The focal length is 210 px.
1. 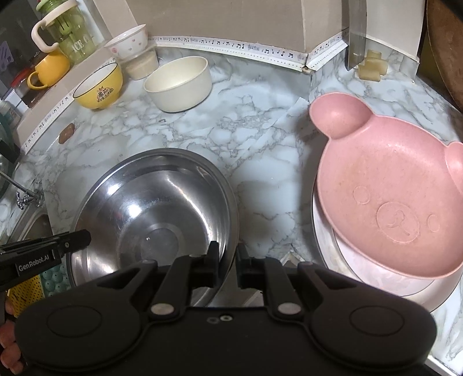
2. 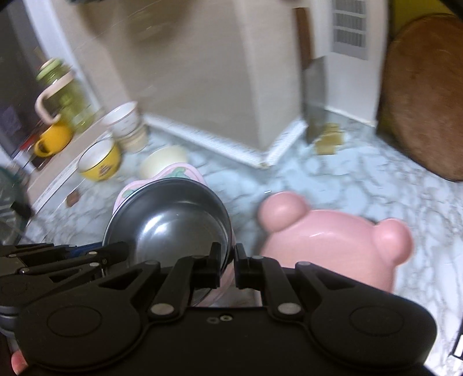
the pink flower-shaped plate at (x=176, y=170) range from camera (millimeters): 196
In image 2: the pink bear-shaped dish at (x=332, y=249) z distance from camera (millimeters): 278
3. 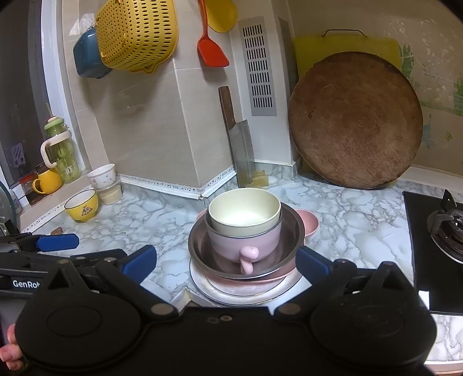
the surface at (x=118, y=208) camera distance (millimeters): 663
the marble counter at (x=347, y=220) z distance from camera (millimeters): 438
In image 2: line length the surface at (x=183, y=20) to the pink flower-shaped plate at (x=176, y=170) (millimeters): 237
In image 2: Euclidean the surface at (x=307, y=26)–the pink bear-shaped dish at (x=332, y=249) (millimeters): 358
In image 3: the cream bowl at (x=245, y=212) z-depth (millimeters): 383
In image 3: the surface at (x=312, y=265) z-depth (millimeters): 108
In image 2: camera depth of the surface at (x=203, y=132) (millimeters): 443
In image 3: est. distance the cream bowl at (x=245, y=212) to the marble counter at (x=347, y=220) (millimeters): 251
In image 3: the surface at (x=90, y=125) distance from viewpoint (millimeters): 661
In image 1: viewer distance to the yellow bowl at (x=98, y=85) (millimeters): 345
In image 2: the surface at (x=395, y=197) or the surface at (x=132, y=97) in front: surface at (x=395, y=197)
